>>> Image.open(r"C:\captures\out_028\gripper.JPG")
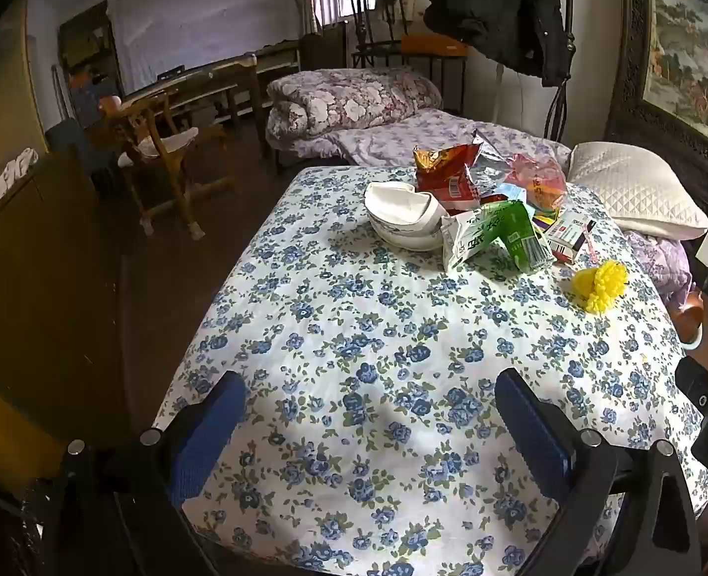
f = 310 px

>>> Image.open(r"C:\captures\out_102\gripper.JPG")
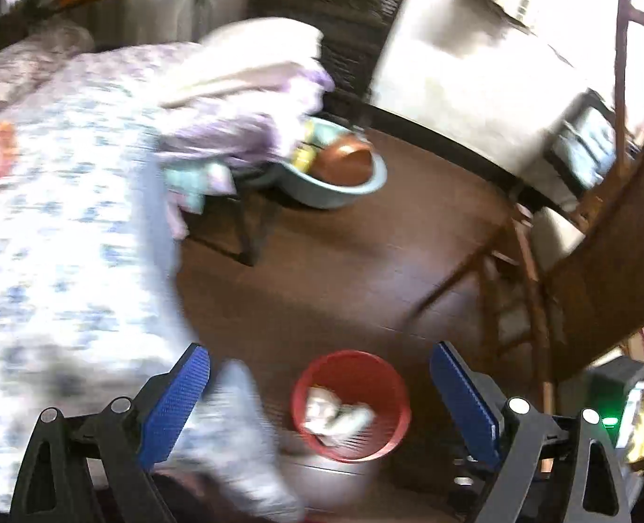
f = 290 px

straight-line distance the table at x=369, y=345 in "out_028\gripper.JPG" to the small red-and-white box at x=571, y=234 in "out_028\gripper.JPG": 24.9cm
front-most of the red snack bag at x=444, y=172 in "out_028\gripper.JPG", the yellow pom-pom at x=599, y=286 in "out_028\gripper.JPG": the yellow pom-pom
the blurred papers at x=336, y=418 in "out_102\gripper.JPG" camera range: 53.0cm
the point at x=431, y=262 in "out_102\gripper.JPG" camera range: 96.6cm
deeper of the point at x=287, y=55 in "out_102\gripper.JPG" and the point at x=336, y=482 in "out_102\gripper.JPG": the point at x=336, y=482 in "out_102\gripper.JPG"
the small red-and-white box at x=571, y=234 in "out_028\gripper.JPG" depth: 26.8cm
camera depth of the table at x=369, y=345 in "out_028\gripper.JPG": 23.0cm
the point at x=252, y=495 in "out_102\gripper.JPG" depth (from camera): 16.7cm
